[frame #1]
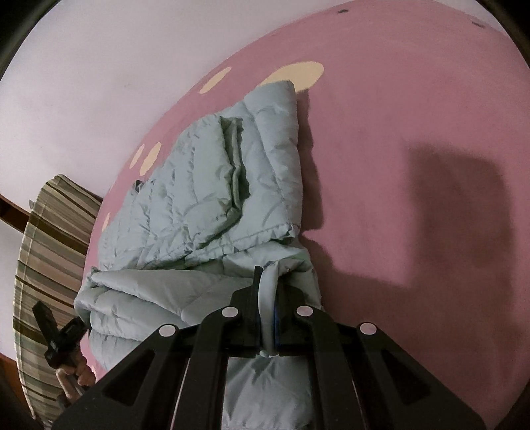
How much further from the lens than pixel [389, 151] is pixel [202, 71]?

39.4 cm

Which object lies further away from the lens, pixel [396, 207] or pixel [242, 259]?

pixel [242, 259]

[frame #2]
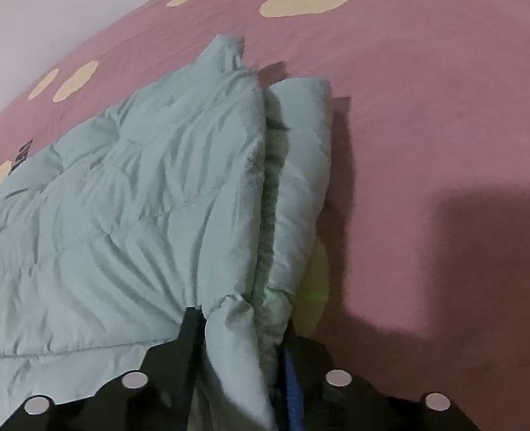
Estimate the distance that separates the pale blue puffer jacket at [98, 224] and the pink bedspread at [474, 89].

24.2 cm

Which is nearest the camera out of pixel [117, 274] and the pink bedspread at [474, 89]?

pixel [117, 274]

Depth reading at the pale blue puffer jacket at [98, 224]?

16.2 cm

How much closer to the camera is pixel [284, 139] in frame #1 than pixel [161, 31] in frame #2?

27.9 cm

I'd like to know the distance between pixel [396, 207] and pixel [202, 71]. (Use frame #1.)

70.1 cm

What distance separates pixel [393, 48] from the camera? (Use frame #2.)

21.8 cm

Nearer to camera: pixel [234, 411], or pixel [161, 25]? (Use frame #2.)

pixel [234, 411]

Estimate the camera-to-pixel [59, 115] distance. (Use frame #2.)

40.7 cm

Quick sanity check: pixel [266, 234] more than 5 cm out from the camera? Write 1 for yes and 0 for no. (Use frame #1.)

1

